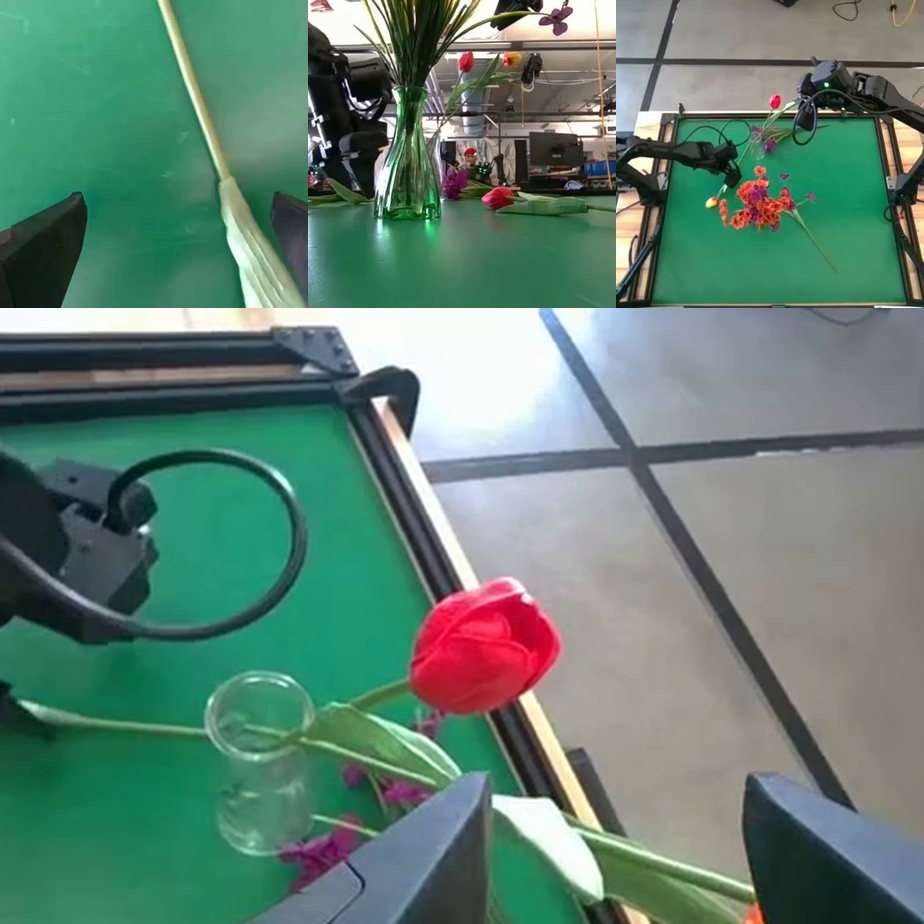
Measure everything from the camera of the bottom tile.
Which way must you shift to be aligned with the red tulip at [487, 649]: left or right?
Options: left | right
left
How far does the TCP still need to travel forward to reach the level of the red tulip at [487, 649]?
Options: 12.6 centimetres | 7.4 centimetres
7.4 centimetres
